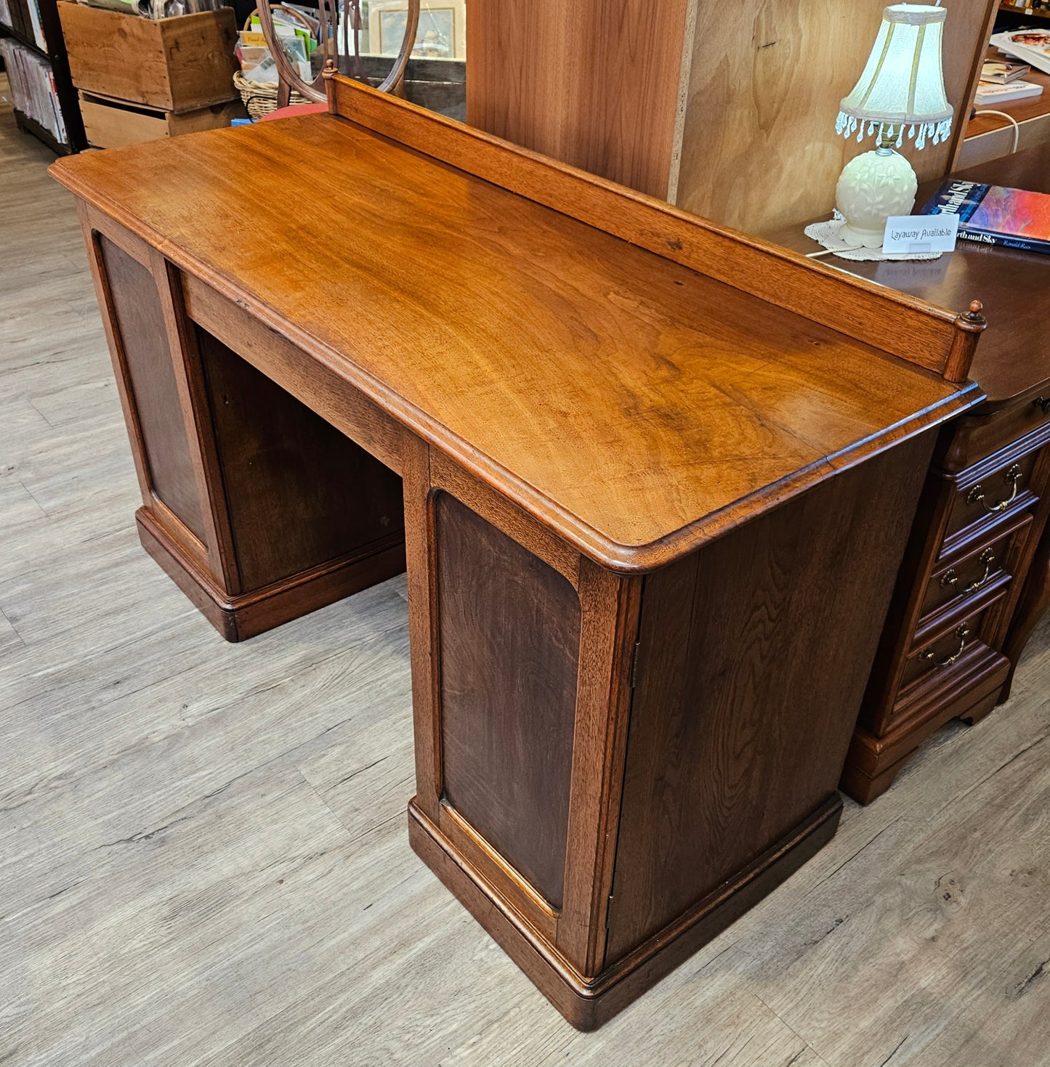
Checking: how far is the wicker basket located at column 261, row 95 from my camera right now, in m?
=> 4.24
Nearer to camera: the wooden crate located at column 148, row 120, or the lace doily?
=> lace doily
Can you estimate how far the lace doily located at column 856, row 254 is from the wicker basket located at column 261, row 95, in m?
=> 2.13
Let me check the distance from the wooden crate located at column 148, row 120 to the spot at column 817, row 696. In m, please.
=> 3.17
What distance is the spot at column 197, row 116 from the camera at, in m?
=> 4.71
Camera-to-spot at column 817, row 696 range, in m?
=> 2.30
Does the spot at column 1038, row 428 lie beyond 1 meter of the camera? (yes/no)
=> yes
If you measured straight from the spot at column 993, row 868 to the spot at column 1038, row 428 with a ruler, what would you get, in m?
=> 0.68
